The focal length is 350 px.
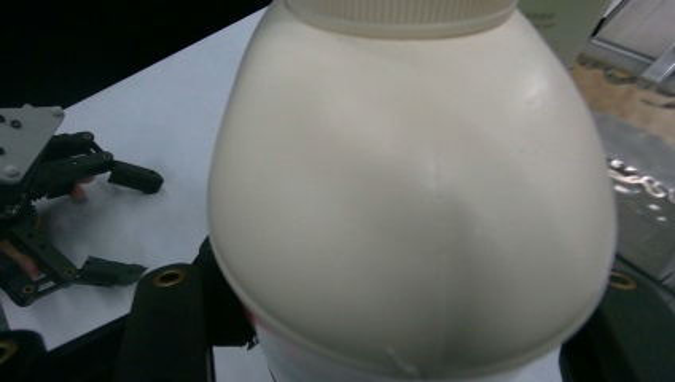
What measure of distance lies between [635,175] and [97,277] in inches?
17.01

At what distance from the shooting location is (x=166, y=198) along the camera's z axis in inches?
12.39

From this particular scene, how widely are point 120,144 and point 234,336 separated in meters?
0.353

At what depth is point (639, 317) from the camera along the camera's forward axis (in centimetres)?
6.1

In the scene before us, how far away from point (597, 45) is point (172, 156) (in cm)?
165.7

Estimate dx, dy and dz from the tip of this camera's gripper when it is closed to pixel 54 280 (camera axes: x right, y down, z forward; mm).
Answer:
(-196, 54, 116)

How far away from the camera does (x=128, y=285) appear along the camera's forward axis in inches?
10.63

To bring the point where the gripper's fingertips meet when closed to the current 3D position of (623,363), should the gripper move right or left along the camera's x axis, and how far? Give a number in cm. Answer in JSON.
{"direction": "right", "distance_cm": 3.5}

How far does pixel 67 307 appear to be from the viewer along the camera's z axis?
264 millimetres

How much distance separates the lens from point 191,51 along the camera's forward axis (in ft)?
1.439

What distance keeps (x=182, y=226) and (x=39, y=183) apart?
10.2cm

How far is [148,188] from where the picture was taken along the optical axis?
1.015 ft

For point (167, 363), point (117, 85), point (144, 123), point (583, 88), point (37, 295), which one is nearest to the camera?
point (167, 363)

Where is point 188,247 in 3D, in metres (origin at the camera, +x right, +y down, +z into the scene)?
(-0.123, 0.047, 0.286)

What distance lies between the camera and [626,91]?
26.3cm

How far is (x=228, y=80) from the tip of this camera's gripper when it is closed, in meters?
0.347

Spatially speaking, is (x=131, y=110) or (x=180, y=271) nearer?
(x=180, y=271)

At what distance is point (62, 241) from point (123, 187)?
0.065 meters

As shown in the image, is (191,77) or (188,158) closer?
(188,158)

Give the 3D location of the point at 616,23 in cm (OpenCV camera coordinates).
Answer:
(116.4, -69.7, 143.0)

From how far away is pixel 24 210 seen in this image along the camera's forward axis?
231 millimetres

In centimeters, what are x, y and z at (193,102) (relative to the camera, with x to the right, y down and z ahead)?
(-16.0, -9.8, 38.4)

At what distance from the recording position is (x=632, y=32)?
138.7 cm

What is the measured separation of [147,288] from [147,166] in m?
0.310

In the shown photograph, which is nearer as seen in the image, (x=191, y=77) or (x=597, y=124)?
(x=597, y=124)

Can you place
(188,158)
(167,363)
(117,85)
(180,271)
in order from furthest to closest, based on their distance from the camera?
1. (117,85)
2. (188,158)
3. (180,271)
4. (167,363)

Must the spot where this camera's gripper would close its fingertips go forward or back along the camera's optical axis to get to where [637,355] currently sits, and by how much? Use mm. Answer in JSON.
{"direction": "back", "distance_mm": 59}
